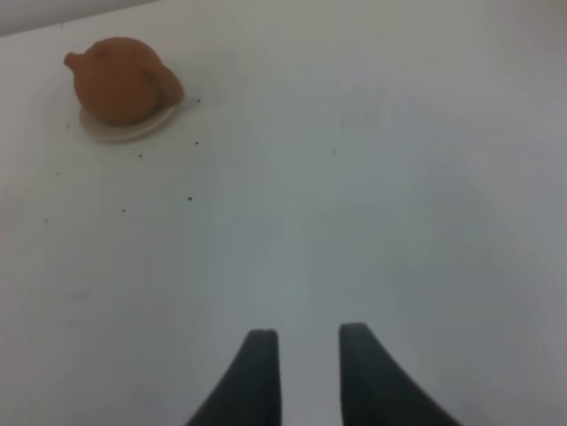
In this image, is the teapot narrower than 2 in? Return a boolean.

false

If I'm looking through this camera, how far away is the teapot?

19.8 in

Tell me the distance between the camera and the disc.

21.3 in

